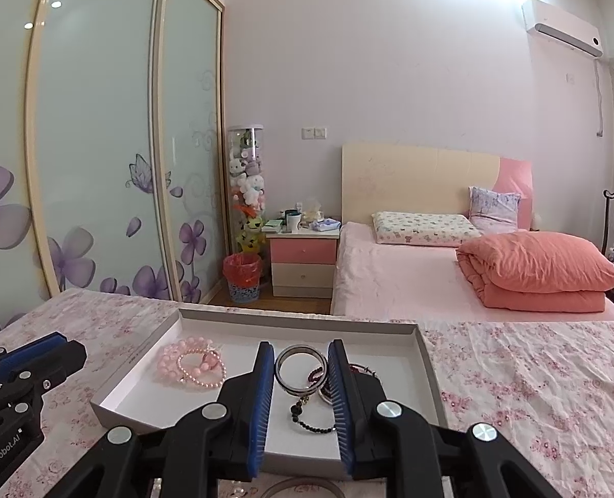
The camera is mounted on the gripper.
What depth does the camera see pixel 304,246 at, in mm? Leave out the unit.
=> 2031
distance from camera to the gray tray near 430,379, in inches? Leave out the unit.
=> 11.2
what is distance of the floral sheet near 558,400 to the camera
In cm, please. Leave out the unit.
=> 24.4
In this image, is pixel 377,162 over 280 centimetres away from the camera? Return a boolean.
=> False
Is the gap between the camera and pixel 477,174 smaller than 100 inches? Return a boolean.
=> True
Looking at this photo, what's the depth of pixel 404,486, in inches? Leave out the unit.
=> 1.8
